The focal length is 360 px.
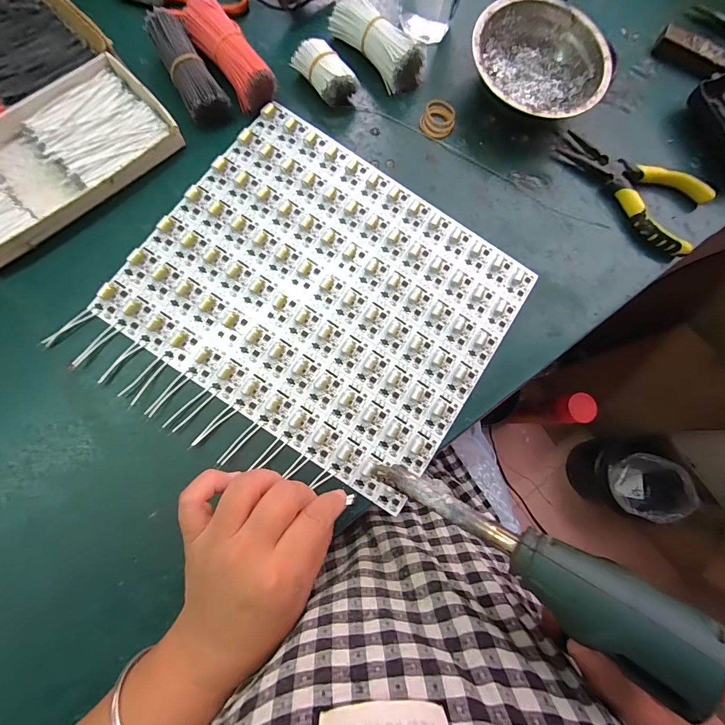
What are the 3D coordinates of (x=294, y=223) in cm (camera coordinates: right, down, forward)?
(-5.7, -12.0, 31.1)

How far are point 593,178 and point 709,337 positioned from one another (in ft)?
1.701

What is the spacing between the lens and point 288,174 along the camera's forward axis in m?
0.318

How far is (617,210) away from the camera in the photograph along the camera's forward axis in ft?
1.122

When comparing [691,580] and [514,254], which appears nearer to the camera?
[514,254]

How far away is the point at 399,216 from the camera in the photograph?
0.323 m

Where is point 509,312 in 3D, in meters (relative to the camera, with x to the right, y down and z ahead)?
(0.130, -0.045, 0.318)

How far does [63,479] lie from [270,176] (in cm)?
28.6

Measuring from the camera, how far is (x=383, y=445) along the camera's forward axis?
290 mm

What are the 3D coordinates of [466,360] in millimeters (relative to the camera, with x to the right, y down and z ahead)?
(89, -2, 307)

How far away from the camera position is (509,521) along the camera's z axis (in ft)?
1.329

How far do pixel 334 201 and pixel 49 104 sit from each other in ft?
0.783

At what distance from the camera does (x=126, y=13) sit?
0.330m

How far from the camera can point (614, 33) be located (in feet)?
1.235

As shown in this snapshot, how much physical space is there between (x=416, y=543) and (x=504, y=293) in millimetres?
220

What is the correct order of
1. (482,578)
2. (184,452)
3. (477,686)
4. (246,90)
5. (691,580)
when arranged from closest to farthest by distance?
(477,686), (482,578), (184,452), (246,90), (691,580)

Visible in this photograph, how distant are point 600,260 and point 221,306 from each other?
13.48 inches

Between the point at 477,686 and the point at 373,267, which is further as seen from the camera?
the point at 373,267

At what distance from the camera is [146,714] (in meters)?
0.198

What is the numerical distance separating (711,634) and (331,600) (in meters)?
0.188

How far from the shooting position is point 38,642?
0.832 ft

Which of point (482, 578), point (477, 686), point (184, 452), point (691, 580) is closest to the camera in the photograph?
point (477, 686)
